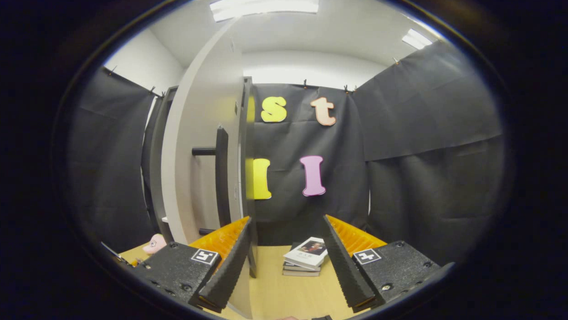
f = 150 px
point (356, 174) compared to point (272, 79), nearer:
Point (356, 174).
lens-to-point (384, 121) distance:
68.5 centimeters.
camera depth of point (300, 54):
116.5 centimeters.
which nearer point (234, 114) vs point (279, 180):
Point (234, 114).
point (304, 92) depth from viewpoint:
104.0 centimeters.
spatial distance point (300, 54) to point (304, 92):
68.6 centimeters.
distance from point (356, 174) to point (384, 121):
41.8 centimeters.
